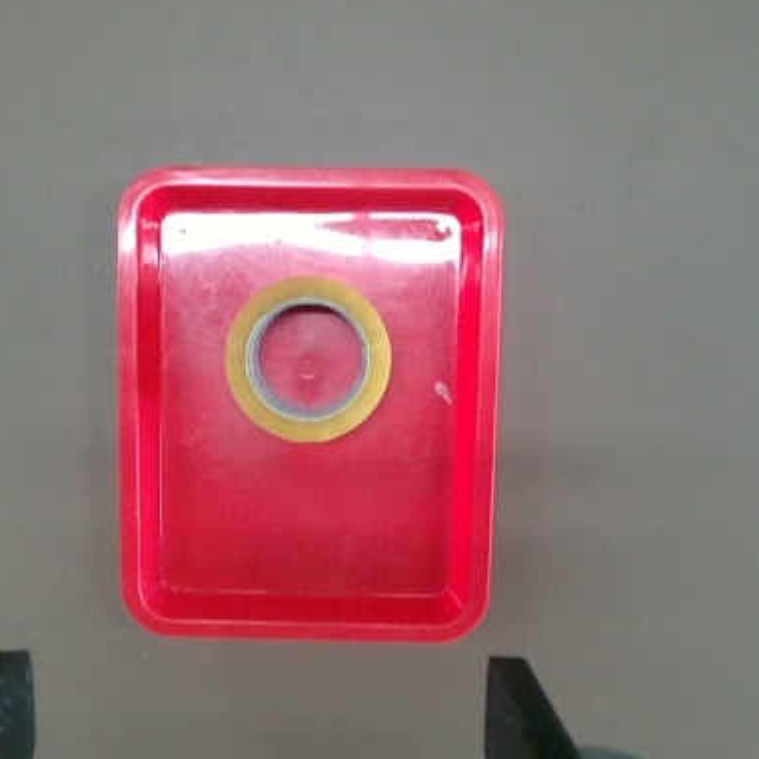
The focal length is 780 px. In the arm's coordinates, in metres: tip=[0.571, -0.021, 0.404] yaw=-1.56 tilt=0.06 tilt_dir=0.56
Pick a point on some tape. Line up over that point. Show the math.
Tape: pixel (302, 426)
Going straight down, the gripper lands at: (316, 438)
Error right in the image ≈ -0.009 m
Error up in the image ≈ 0.013 m
Image right, in the arm's axes = (cos(yaw), sin(yaw)) = (cos(-1.56), sin(-1.56)) = (0.011, -1.000)
Image up, in the arm's axes = (-sin(yaw), cos(yaw)) = (1.000, 0.011)
Move = error right · image right + error up · image up = -0.009 · (0.011, -1.000) + 0.013 · (1.000, 0.011) = (0.013, 0.009) m
New position = tip + move = (0.571, -0.021) + (0.013, 0.009) = (0.584, -0.012) m
Length of the move = √(0.013² + 0.009²) = 0.016 m
Lined up already (within 0.02 m)? 0.016 < 0.02, so yes
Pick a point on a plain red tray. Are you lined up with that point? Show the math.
Plain red tray: pixel (258, 532)
Going straight down, the gripper lands at: (316, 438)
Error right in the image ≈ -0.044 m
Error up in the image ≈ -0.071 m
Image right, in the arm's axes = (cos(yaw), sin(yaw)) = (cos(-1.56), sin(-1.56)) = (0.011, -1.000)
Image up, in the arm's axes = (-sin(yaw), cos(yaw)) = (1.000, 0.011)
Move = error right · image right + error up · image up = -0.044 · (0.011, -1.000) + (-0.071) · (1.000, 0.011) = (-0.071, 0.043) m
New position = tip + move = (0.571, -0.021) + (-0.071, 0.043) = (0.500, 0.022) m
Length of the move = √((-0.071)² + 0.043²) = 0.083 m
Lined up (within 0.02 m)? 0.083 ≥ 0.02, so no
